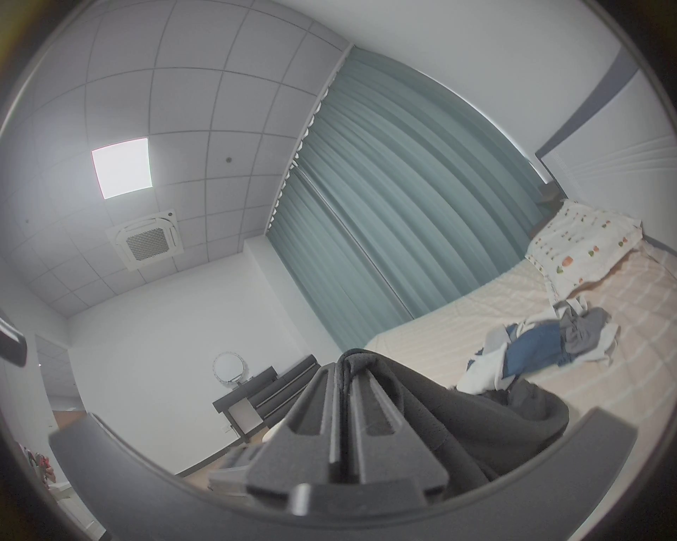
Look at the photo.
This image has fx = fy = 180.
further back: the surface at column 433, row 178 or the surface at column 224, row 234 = surface at column 224, row 234
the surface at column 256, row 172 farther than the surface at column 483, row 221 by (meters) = 0.99
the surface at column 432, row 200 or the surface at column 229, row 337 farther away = surface at column 229, row 337
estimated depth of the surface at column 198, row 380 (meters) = 2.08
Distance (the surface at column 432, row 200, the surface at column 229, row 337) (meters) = 3.32
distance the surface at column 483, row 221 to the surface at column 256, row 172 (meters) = 2.64
